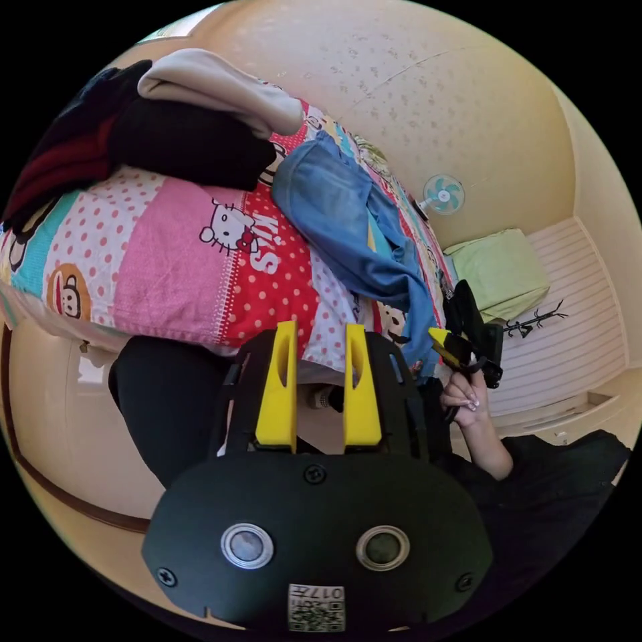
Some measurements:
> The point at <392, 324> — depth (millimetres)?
About 385 mm.
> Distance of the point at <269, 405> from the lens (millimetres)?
About 72 mm.
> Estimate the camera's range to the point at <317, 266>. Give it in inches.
About 10.9 in.
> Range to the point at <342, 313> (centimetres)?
About 29.2 cm.
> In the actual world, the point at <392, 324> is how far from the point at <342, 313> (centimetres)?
About 14.9 cm.
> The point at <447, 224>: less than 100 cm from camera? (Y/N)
N.
